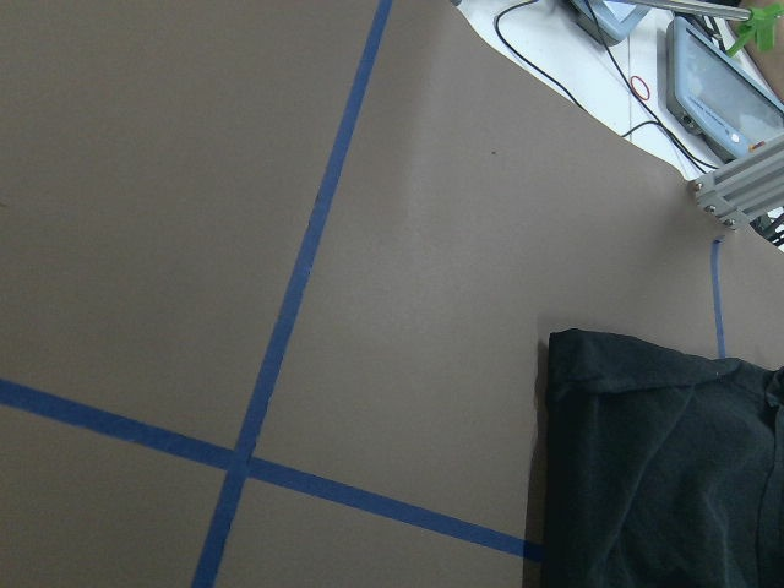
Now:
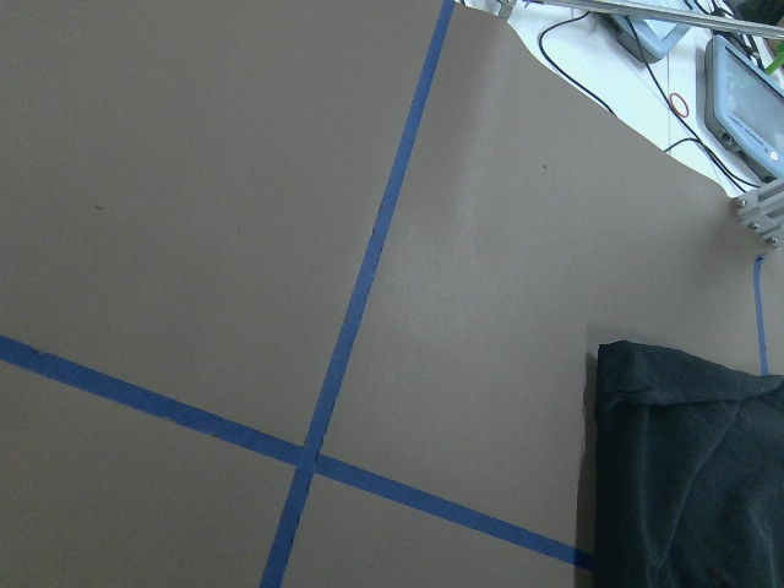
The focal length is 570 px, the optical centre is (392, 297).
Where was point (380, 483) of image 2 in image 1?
[317, 484]
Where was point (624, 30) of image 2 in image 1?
[582, 11]
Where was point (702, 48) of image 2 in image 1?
[663, 30]
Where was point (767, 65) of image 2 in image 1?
[729, 47]
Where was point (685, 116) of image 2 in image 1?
[646, 99]
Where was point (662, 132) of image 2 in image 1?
[622, 116]
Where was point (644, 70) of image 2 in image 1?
[604, 53]
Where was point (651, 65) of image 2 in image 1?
[610, 48]
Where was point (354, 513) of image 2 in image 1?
[289, 517]
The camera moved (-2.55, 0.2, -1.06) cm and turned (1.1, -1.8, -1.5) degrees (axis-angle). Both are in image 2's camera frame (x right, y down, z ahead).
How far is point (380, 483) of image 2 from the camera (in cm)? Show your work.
In image 1: (317, 484)
Lens distortion: small
Corrected for the turn = (317, 484) rotated by (-1.1, 1.8, 1.5) degrees = (330, 494)
Shift in x = 330 - 380 = -50 px
Pixels from centre = 330 - 392 = -62 px
Depth = (focal length · move right - pixels from centre · move ahead) / shift = (570 · (-2.55) - (-62) · (-1.06)) / (-50) = (-1453.5 - 65.72) / (-50) = -1519.22 / (-50) = 30.4 cm
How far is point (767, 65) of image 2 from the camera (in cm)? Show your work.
In image 1: (729, 47)
Lens distortion: small
Corrected for the turn = (729, 47) rotated by (-1.1, 1.8, 1.5) degrees = (757, 64)
Shift in x = 757 - 767 = -10 px
Pixels from centre = 757 - 392 = 365 px
Depth = (focal length · move right - pixels from centre · move ahead) / shift = (570 · (-2.55) - 365 · (-1.06)) / (-10) = (-1453.5 - (-386.9)) / (-10) = -1066.6 / (-10) = 106.7 cm
